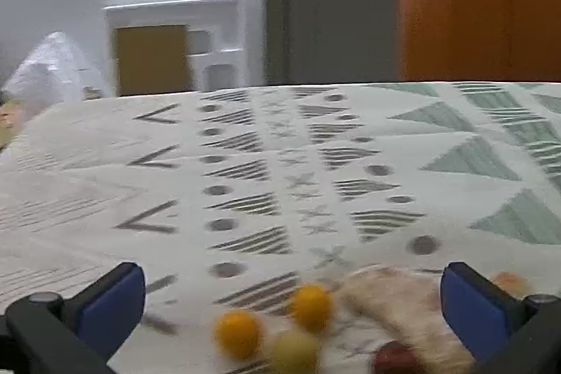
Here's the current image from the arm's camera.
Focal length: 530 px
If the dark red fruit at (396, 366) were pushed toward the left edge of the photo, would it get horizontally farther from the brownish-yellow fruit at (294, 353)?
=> no
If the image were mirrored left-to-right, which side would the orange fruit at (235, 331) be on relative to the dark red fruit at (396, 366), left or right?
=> right
